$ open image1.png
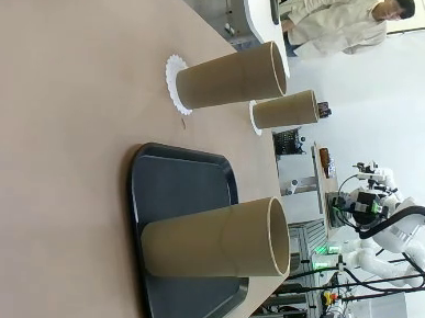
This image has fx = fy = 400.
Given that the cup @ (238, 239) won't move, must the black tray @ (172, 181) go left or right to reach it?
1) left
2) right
2) right
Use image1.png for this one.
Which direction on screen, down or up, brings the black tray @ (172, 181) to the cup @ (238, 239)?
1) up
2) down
2) down
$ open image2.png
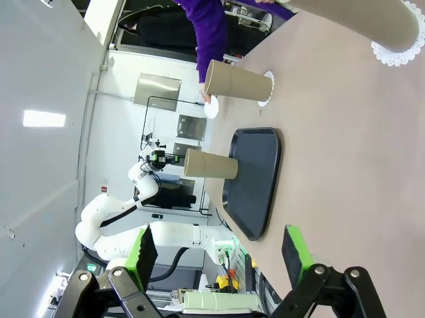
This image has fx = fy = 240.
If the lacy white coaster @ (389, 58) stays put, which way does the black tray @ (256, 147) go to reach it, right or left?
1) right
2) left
1) right
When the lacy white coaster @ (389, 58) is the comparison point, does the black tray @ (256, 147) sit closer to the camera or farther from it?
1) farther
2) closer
1) farther
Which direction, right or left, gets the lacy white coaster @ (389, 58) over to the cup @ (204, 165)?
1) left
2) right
1) left
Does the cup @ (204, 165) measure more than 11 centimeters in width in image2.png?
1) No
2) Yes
1) No
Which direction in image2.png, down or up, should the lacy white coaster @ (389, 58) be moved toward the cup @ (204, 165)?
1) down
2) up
1) down
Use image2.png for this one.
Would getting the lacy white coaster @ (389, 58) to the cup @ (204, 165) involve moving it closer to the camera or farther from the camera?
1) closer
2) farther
2) farther
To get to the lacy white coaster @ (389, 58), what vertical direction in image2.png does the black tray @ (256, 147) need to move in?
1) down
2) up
2) up
